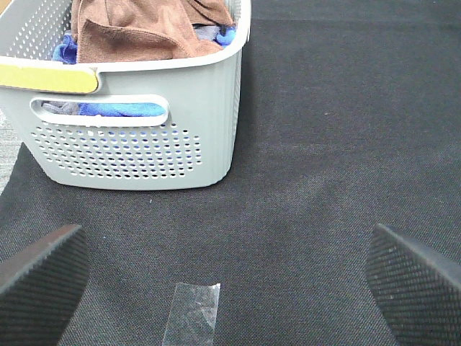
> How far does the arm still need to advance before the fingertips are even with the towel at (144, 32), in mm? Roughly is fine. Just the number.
385
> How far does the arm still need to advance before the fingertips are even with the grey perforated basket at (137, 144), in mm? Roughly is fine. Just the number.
239
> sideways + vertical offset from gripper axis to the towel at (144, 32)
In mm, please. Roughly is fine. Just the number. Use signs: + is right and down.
-103, -59
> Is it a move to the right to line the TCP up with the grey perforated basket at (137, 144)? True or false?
False.
